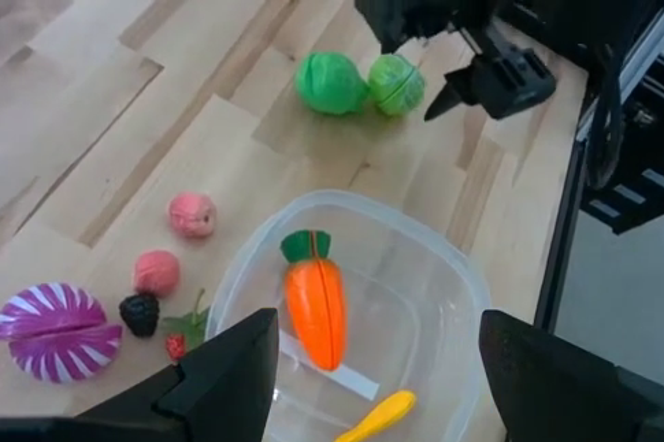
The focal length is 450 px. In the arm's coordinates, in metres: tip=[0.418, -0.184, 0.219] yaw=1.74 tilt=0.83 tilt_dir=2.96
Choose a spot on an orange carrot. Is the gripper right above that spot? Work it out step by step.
Orange carrot: at (314, 304)
Spot straight below the gripper: (245, 400)
Offset right in the image ≈ 0.031 m
Offset up in the image ≈ 0.055 m
Image right, in the arm's axes = (cos(yaw), sin(yaw)) = (cos(1.74), sin(1.74)) = (-0.168, 0.986)
Image up, in the arm's axes = (-sin(yaw), cos(yaw)) = (-0.986, -0.168)
Move = offset right × image right + offset up × image up = 0.031 × (-0.168, 0.986) + 0.055 × (-0.986, -0.168) = (-0.059, 0.021) m
Target = tip + move = (0.418, -0.184) + (-0.059, 0.021) = (0.359, -0.163) m
Length of the move = √((-0.059)² + 0.021²) = 0.063 m
Lined up (within 0.02 m)? 0.063 ≥ 0.02, so no
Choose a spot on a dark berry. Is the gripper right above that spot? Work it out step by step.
Dark berry: at (140, 315)
Spot straight below the gripper: (245, 400)
Offset right in the image ≈ -0.070 m
Offset up in the image ≈ 0.045 m
Image right, in the arm's axes = (cos(yaw), sin(yaw)) = (cos(1.74), sin(1.74)) = (-0.168, 0.986)
Image up, in the arm's axes = (-sin(yaw), cos(yaw)) = (-0.986, -0.168)
Move = offset right × image right + offset up × image up = -0.070 × (-0.168, 0.986) + 0.045 × (-0.986, -0.168) = (-0.033, -0.077) m
Target = tip + move = (0.418, -0.184) + (-0.033, -0.077) = (0.385, -0.261) m
Length of the move = √((-0.033)² + (-0.077)²) = 0.084 m
Lined up (within 0.02 m)? 0.084 ≥ 0.02, so no
